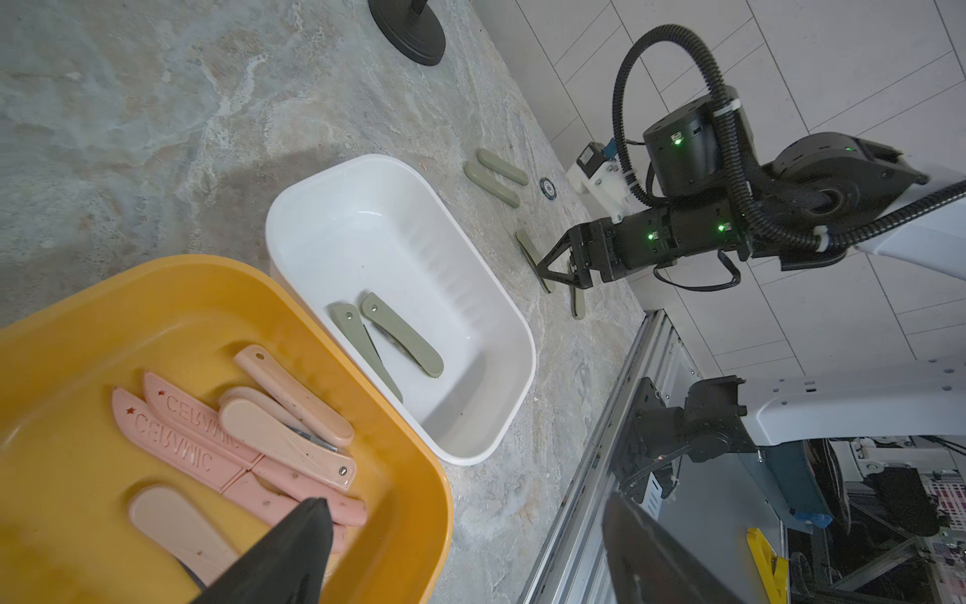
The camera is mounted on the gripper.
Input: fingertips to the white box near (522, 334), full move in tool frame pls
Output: 5.0 cm right, then 8.5 cm down, then 23.1 cm forward
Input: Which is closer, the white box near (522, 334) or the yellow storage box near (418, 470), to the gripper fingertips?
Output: the yellow storage box
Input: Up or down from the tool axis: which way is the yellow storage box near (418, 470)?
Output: down
